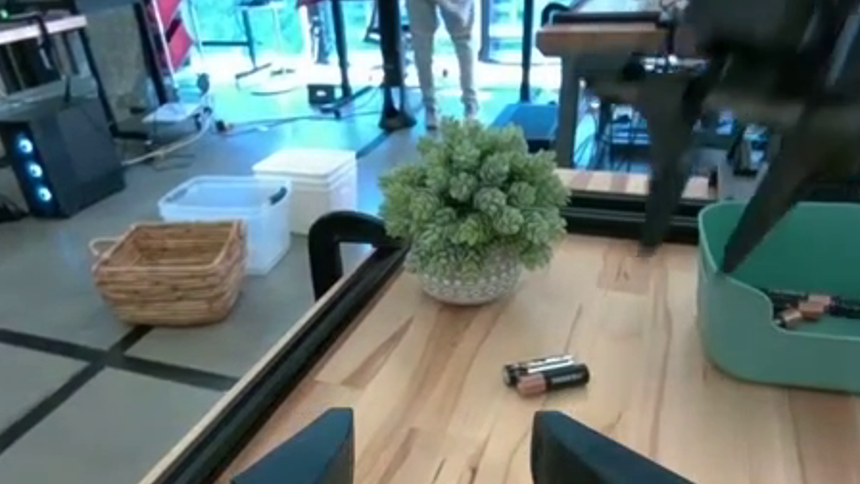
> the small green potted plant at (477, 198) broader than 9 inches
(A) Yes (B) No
(B)
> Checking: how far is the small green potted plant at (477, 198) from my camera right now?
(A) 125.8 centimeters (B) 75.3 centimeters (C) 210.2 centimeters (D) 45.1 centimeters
(D)
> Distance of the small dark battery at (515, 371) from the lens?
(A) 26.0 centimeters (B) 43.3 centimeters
(B)
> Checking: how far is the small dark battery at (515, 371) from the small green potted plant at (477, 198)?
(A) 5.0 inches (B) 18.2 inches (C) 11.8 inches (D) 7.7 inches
(A)
